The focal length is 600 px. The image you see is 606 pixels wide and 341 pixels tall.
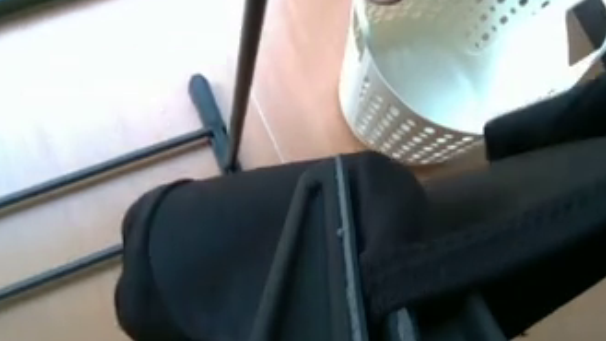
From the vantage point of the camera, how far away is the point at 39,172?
3.792 ft

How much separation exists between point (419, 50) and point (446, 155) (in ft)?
1.01

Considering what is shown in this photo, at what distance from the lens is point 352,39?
1.07 metres

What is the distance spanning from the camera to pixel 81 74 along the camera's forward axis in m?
1.21

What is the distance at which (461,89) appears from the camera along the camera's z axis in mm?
1389

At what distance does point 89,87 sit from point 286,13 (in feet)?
1.52

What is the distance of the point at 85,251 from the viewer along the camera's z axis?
1144 mm

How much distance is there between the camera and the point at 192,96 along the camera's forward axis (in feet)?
4.10

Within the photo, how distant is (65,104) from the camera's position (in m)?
1.19

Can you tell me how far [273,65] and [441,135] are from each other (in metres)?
0.44

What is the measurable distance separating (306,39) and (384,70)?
0.19 meters

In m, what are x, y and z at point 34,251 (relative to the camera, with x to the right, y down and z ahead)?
(-0.504, 0.153, 1.124)

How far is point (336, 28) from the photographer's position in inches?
54.74

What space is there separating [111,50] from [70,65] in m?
0.08

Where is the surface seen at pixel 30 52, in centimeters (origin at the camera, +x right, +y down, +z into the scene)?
(-53.4, -23.1, 119.8)

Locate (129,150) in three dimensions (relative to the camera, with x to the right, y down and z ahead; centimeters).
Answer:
(-34.2, -4.0, 120.3)

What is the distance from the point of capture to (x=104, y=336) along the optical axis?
3.673 ft

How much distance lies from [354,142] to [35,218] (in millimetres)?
661
